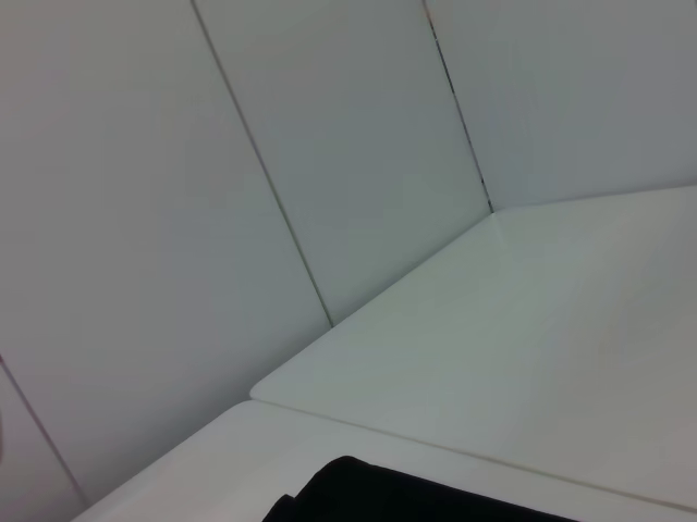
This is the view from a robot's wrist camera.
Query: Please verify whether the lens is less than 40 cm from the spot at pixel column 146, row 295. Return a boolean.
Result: false
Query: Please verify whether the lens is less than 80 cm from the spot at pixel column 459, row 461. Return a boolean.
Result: true
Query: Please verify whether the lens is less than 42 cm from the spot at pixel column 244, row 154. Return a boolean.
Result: false
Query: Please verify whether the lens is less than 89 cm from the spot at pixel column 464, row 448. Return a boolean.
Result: true
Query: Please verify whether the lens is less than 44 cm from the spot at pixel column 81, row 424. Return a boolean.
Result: false
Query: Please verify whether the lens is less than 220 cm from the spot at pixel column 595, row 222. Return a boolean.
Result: true
